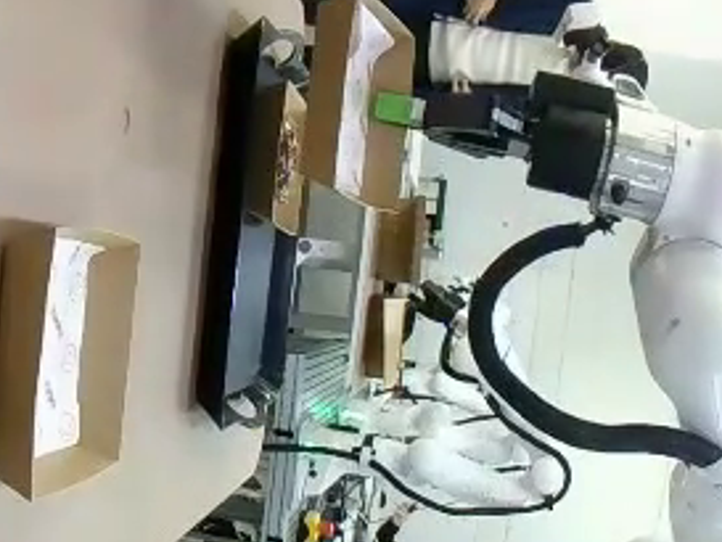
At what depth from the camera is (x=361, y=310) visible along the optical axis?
2774 mm

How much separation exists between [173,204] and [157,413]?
175 millimetres

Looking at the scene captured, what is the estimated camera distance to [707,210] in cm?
67.1

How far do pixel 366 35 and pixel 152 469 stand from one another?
1.296 feet

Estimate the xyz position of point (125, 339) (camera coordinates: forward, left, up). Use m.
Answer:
(0.598, 0.149, -0.043)

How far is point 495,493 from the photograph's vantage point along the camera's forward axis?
9.003 ft

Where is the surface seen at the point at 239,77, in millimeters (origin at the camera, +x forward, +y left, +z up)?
(913, 113, 188)

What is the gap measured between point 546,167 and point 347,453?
2.114m

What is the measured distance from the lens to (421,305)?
3.027 metres

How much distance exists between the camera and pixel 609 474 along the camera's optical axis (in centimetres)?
401.9

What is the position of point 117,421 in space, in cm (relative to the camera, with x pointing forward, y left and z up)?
(59.3, 15.5, -9.5)

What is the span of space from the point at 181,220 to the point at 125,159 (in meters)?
0.147

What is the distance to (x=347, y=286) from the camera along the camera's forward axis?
9.302ft

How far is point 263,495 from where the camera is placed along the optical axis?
2628mm

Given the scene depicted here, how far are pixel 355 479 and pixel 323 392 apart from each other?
1.204 feet

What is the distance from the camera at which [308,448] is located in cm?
257.8

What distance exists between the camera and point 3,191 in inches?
18.75

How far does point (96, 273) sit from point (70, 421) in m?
0.095
